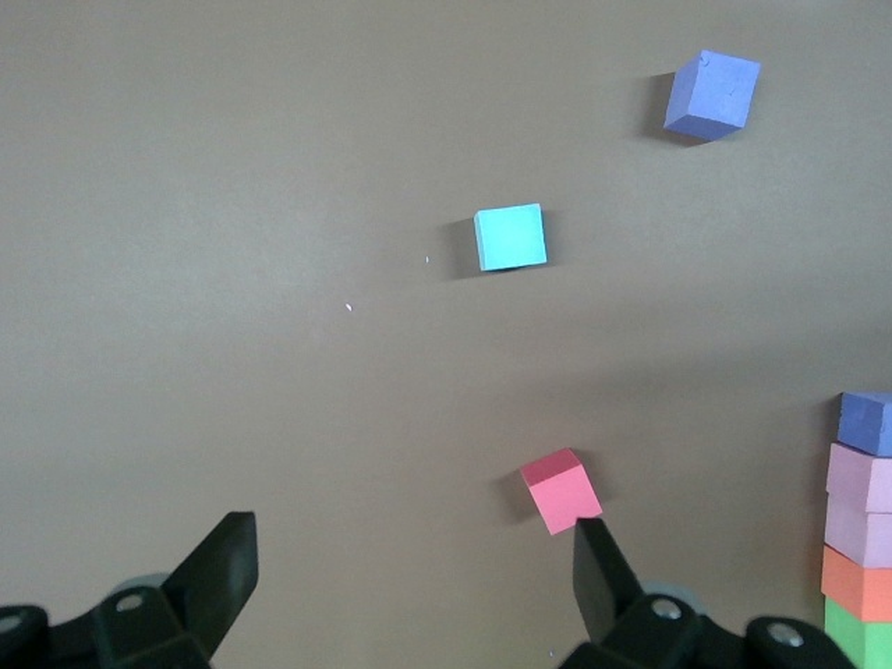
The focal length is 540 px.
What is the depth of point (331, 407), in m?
0.608
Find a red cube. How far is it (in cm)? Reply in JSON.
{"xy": [560, 492], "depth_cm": 56.7}
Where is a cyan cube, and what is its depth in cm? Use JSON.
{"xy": [510, 237], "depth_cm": 53.4}
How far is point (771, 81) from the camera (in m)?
0.582
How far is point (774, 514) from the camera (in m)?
0.640
